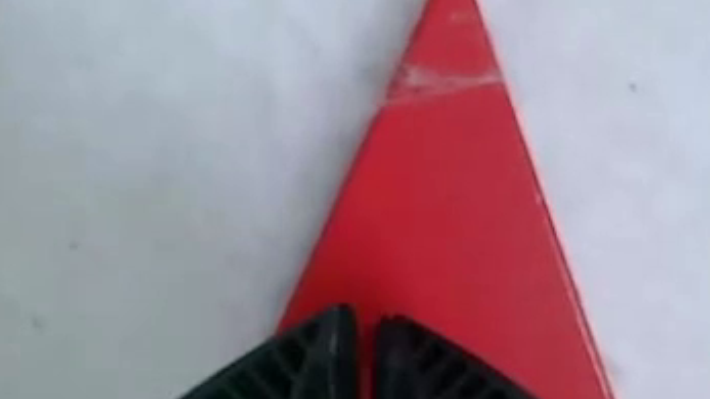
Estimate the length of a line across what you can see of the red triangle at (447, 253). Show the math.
Physical size: about 4.0 cm
Endpoints: (287, 308), (554, 217)
Size in the image = sqrt((554 - 287)^2 + (308 - 217)^2) = 282 px
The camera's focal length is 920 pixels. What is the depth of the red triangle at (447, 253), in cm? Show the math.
Depth = focal length * physical size / size in the image = 920 * 4.0 / 282 = 13.0 cm
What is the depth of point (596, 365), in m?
0.13
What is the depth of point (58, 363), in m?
0.14
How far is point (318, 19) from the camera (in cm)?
12.6
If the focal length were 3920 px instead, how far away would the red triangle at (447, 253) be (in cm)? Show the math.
Depth = focal length * physical size / size in the image = 3920 * 4.0 / 282 = 55.6 cm
